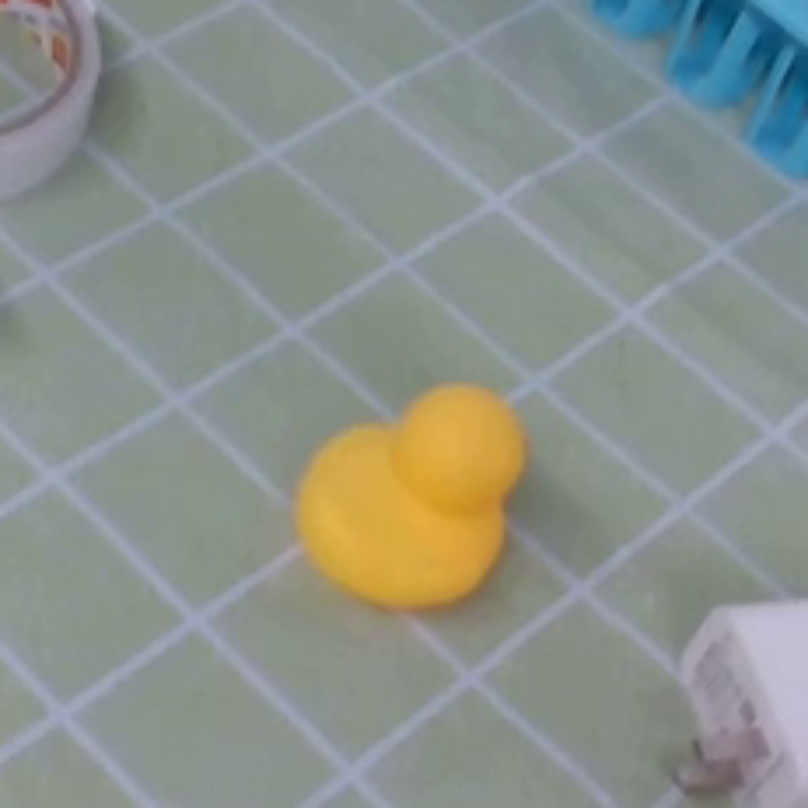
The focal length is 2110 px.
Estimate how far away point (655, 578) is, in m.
0.498
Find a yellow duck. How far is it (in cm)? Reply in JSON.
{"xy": [404, 498], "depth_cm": 46.3}
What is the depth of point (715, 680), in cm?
46.4
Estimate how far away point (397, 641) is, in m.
0.471
